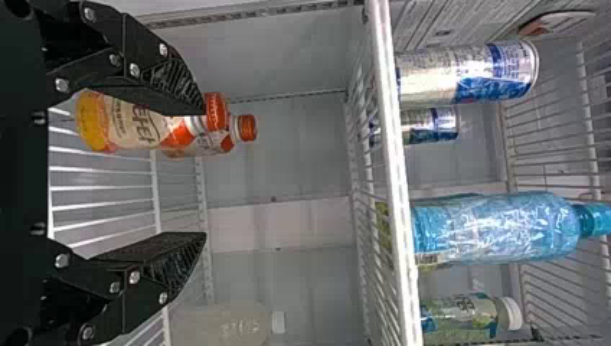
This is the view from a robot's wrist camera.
Question: Would you say the spot at column 232, row 20 lies more than 20 cm from where the camera is?
Answer: Yep.

Question: Would you say the spot at column 427, row 117 lies more than 20 cm from where the camera is?
Answer: Yep.

Question: Would you say the spot at column 301, row 144 lies more than 79 cm from where the camera is?
Answer: Nope.

